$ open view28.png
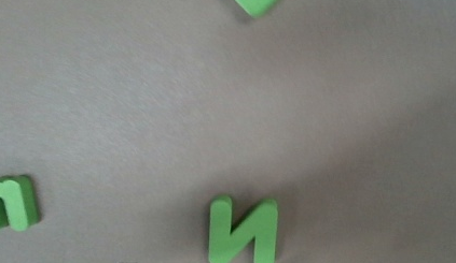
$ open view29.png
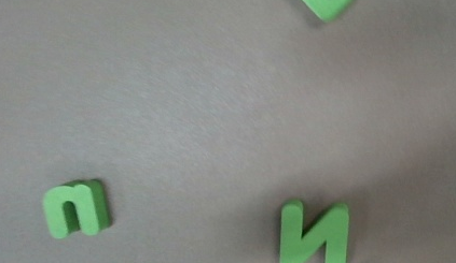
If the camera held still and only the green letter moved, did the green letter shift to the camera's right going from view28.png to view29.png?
yes
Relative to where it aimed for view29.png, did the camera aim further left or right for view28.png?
right
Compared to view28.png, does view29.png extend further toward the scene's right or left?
left
